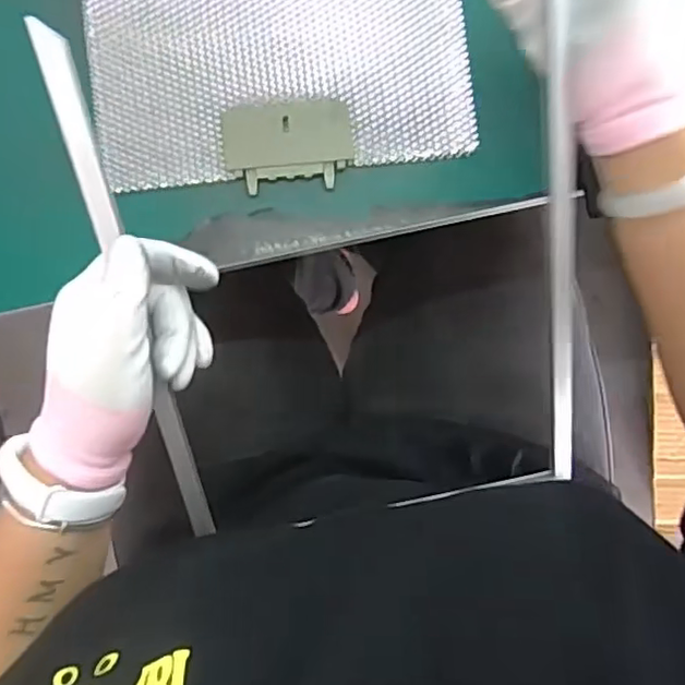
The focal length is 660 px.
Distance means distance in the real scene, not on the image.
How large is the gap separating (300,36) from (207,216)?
139mm

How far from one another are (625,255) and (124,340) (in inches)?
10.83

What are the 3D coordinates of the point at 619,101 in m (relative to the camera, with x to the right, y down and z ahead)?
(0.134, -0.117, 0.319)

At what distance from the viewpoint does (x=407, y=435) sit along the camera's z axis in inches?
21.30

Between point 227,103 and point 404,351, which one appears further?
point 404,351

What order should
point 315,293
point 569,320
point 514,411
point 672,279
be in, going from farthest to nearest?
1. point 315,293
2. point 514,411
3. point 569,320
4. point 672,279

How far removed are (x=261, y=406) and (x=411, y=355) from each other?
0.145 m

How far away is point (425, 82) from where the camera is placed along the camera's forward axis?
1.463 feet

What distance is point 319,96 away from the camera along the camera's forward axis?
1.452ft

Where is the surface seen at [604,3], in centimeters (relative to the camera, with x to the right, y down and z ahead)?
(12.3, -15.9, 30.8)

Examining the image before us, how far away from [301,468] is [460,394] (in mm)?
159

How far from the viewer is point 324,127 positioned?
441mm

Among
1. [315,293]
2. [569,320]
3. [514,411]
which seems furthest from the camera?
[315,293]

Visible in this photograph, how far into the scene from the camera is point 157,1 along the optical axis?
17.39 inches

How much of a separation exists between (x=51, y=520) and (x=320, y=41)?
0.344 meters

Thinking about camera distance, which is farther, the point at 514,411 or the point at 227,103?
the point at 514,411

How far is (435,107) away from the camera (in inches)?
17.51

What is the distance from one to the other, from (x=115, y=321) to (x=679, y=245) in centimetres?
29.2

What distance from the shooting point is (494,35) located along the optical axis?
42.2cm

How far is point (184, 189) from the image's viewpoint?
0.441m

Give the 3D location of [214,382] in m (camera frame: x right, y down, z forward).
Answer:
(-0.110, 0.033, 0.566)

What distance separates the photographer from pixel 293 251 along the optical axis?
44.7 cm

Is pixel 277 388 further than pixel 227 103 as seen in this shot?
Yes
